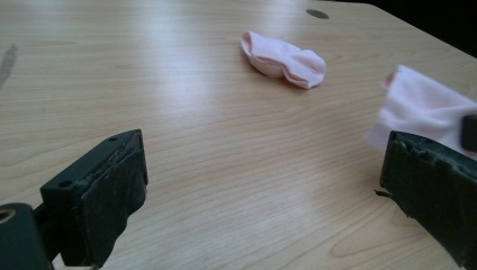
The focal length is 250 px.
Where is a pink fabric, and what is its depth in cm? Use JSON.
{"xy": [280, 60], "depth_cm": 26.1}
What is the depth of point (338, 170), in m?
0.199
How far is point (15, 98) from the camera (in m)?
0.189
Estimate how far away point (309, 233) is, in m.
0.156
